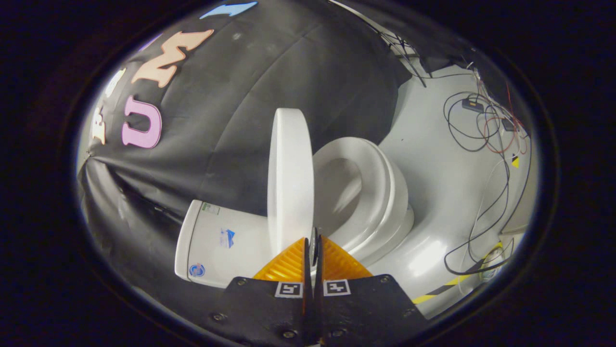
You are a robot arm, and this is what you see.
In this image, the floor at pixel <433, 159> is behind the seat at pixel <373, 193> by roughly 10.2 inches.
From the lens, the surface at <397, 270> is about 16.9 inches away.
Straight-line distance, the floor at pixel <433, 159> to the surface at <194, 139>: 42.0 inches.
The camera sees the raised toilet lid at pixel <290, 180> at a depth of 5.4 inches.
